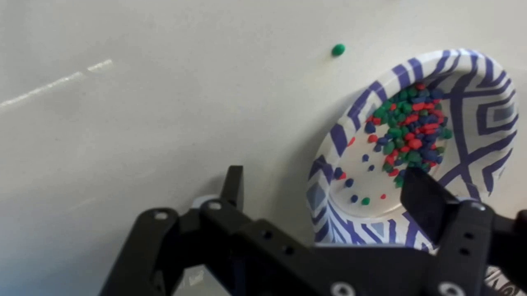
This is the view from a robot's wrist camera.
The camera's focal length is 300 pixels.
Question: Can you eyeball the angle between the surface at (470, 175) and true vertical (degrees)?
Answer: 25

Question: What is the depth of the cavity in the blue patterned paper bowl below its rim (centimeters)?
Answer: 3

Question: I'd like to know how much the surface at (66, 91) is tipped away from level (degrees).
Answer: 0

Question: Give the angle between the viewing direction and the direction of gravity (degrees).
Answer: 32

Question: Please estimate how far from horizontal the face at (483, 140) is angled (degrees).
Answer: 63

